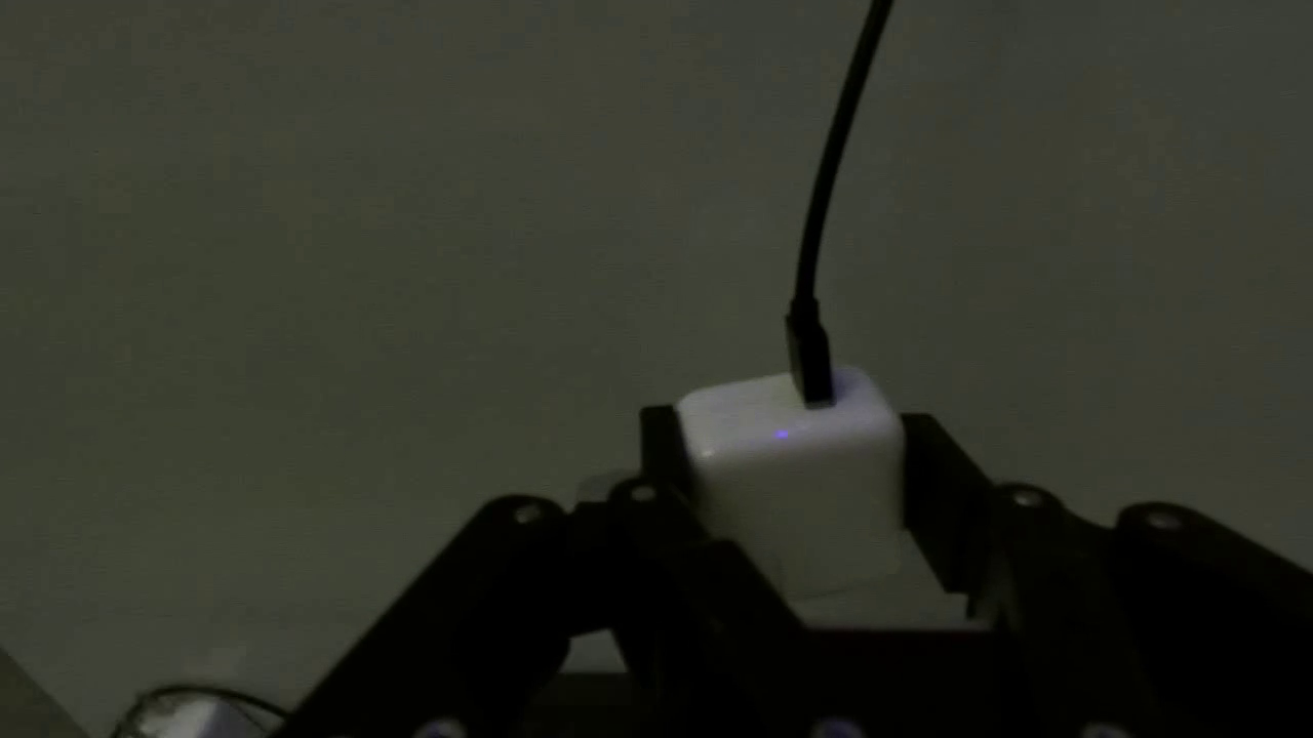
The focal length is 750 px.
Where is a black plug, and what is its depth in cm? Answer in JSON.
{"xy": [808, 341], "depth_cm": 15.2}
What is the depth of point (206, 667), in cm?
32.3
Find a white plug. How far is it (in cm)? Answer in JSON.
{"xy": [795, 464], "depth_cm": 14.9}
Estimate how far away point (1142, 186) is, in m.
0.176
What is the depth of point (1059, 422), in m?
0.217
